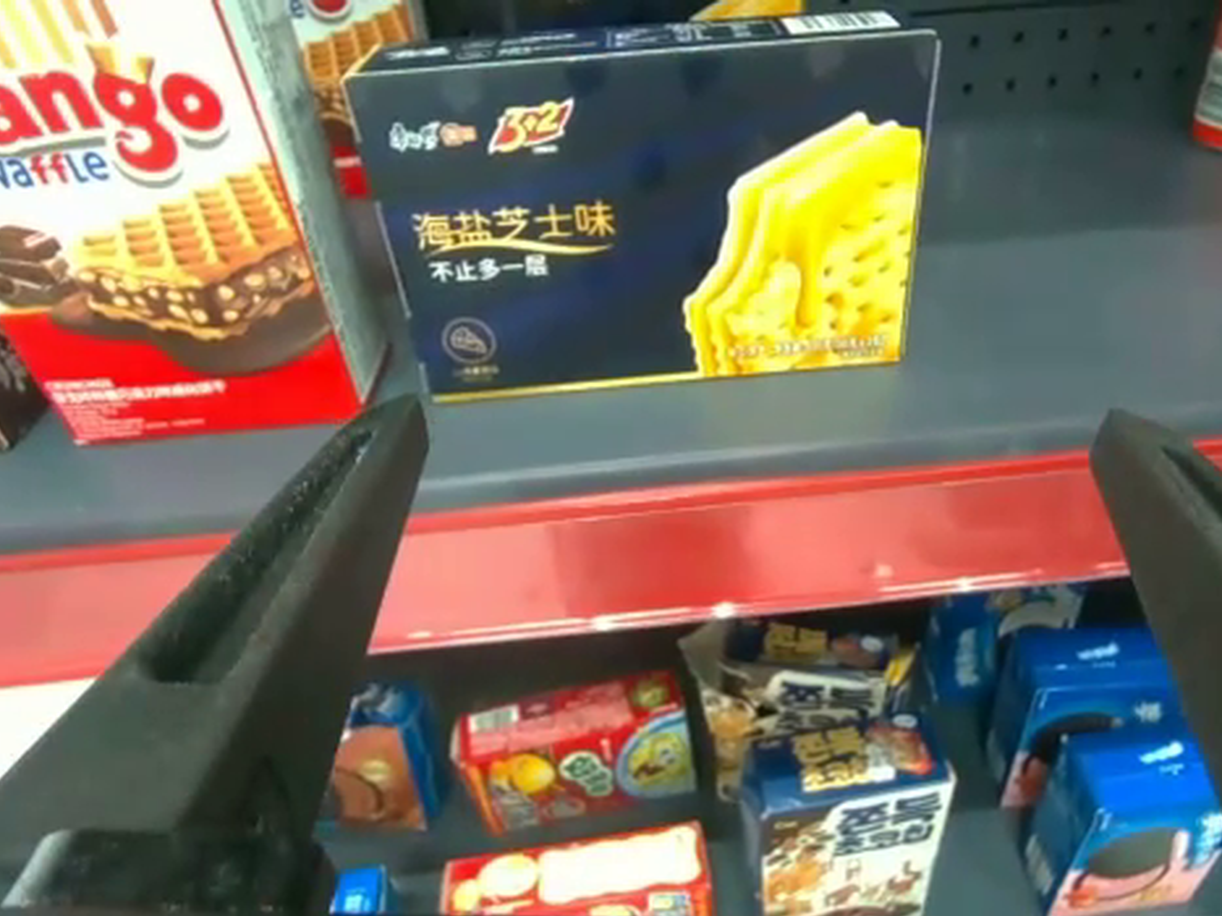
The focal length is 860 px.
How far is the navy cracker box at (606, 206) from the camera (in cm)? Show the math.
Actual size ≈ 15.4 cm
Edge pixels: (383, 225), (920, 181)
Apparent size = √((920 - 383)² + (225 - 181)²) = 539 px
Distance = focal length × actual size / apparent size = 860 × 15.4 / 539 = 24.6 cm
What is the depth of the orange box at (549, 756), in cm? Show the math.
Actual size ≈ 14.4 cm
Edge pixels: (461, 775), (687, 728)
Apparent size = √((687 - 461)² + (775 - 728)²) = 231 px
Distance = focal length × actual size / apparent size = 860 × 14.4 / 231 = 53.6 cm
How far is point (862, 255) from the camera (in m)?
0.260
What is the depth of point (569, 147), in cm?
23.2
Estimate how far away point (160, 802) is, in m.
0.066
